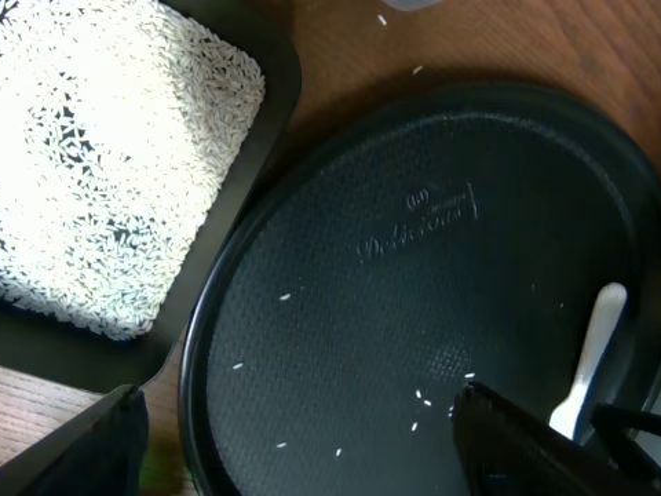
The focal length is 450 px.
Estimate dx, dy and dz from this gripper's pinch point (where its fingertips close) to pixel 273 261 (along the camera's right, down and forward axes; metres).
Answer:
(-0.026, -0.027, 0.156)

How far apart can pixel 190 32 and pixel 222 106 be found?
37 millimetres

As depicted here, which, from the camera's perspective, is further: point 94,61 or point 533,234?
point 533,234

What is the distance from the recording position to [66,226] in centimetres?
21.2

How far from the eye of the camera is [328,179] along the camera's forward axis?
0.814 feet

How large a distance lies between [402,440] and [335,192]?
184 mm

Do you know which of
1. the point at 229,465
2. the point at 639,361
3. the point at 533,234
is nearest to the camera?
the point at 229,465

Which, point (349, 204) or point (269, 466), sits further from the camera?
point (269, 466)

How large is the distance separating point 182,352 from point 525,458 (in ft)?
0.693

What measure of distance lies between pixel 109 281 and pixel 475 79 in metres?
0.235

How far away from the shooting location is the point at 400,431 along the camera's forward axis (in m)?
0.312

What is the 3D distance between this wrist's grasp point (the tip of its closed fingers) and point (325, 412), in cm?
20.7

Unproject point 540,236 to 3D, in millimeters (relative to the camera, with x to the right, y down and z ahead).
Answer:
(140, -8, 307)

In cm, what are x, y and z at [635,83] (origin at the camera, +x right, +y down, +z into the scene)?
(19.9, -10.8, 30.3)

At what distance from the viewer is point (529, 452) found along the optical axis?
0.070m

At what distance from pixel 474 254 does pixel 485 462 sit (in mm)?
221

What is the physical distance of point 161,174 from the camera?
220 mm

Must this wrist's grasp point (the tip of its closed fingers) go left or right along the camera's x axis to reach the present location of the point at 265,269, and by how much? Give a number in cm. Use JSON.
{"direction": "left", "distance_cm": 3.0}

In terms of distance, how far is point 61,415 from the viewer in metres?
0.240

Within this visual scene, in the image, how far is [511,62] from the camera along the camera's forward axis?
27.1cm

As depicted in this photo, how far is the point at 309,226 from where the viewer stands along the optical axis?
252mm

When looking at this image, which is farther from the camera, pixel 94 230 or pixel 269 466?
pixel 269 466

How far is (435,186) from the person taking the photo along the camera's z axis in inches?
10.69

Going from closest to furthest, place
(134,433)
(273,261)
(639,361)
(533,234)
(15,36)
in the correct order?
(134,433), (15,36), (273,261), (533,234), (639,361)

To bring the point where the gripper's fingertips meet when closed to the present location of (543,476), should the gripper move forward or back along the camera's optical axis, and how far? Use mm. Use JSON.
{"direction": "back", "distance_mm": 28}

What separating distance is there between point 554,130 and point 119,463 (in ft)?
0.956

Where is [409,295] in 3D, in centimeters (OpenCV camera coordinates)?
(4.9, 3.0, 28.6)
